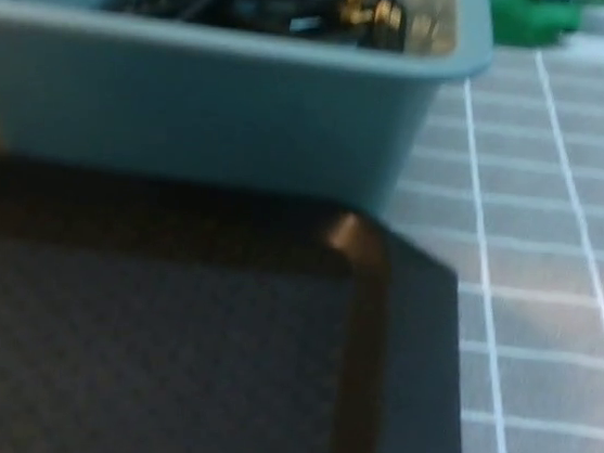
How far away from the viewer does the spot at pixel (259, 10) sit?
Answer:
56.8 centimetres
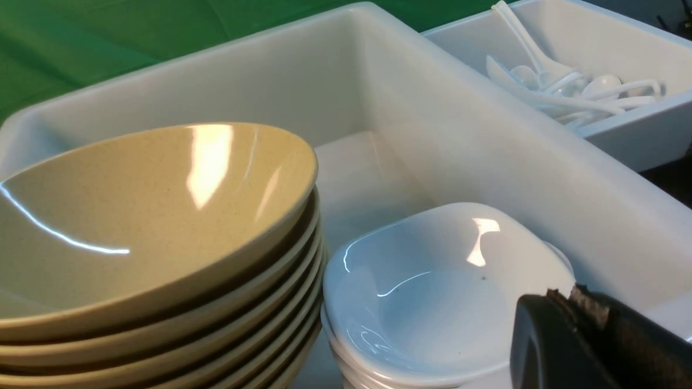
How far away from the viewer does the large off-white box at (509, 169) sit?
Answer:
36.2 centimetres
